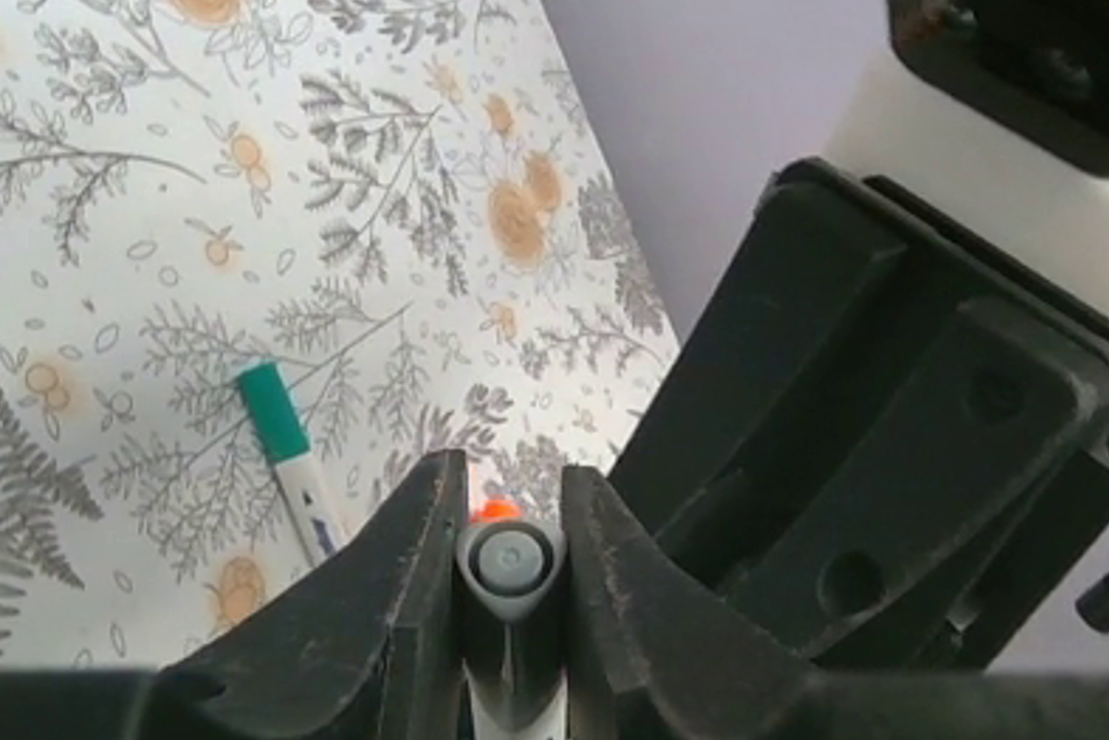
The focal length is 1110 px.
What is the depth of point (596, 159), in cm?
58.6
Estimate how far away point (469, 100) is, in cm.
49.8
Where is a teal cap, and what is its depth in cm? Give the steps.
Pixel: (266, 396)
Opposite edges: (253, 369), (293, 460)
Span in the image = √((293 − 253)² + (460 − 369)²) = 99 px
Physical span ≈ 3.0 cm
Depth = focal length × physical span / span in the image = 1110 × 3.0 / 99 = 33.6 cm
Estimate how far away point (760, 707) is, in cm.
7.0
